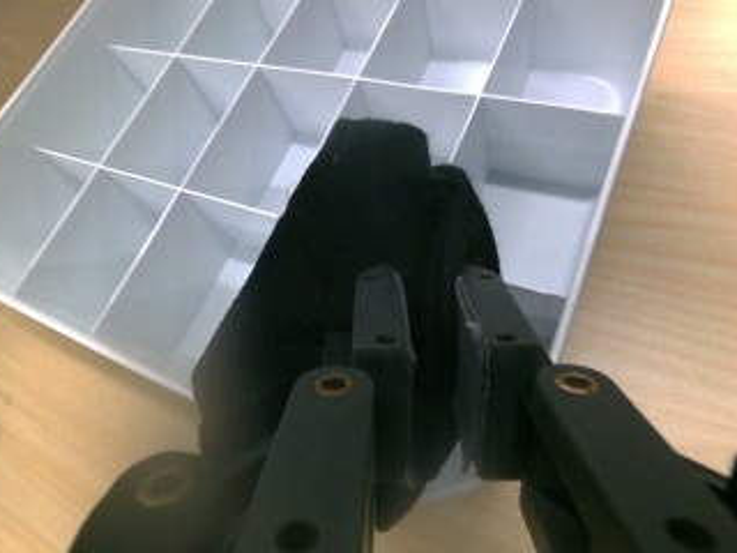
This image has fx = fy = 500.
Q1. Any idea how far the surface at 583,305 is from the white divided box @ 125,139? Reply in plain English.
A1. Estimated: 251mm.

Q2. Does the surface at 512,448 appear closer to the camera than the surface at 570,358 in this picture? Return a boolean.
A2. True

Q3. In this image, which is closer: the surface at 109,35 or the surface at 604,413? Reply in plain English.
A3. The surface at 604,413, I think.

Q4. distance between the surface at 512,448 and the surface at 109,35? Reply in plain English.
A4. 345mm

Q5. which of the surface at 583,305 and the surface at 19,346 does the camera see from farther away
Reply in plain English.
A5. The surface at 19,346 lies farther out.

